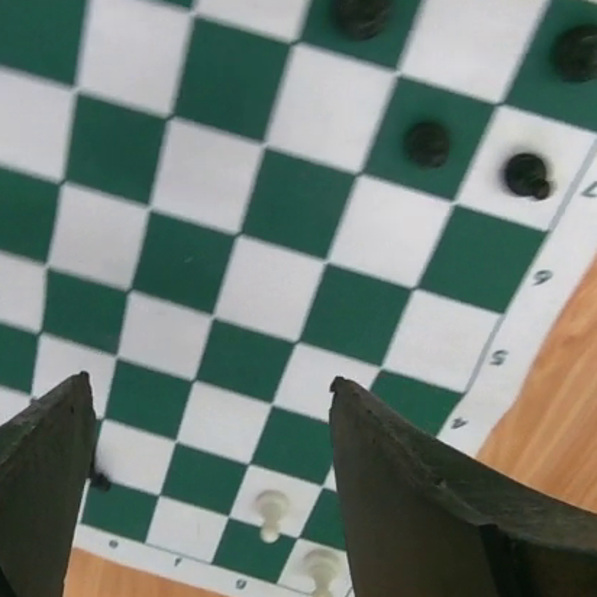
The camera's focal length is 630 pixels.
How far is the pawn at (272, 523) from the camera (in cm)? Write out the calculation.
True span: about 2.5 cm
Edge pixels: (272, 490), (272, 542)
Span in pixels = 542 - 490 = 52 px
Distance from the camera = focal length * true span / span in pixels = 630 * 2.5 / 52 = 30.3 cm
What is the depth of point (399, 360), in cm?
26.5
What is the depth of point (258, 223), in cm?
24.9
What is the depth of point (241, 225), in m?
0.250
